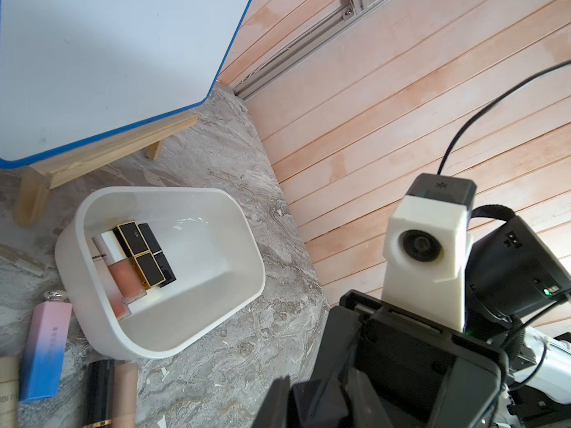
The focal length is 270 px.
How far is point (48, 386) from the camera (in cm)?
20.6
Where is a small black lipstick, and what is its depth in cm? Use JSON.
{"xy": [97, 419], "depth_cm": 22.7}
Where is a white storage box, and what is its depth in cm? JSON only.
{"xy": [197, 222], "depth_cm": 41.9}
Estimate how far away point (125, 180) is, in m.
0.35
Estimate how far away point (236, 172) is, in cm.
58.7
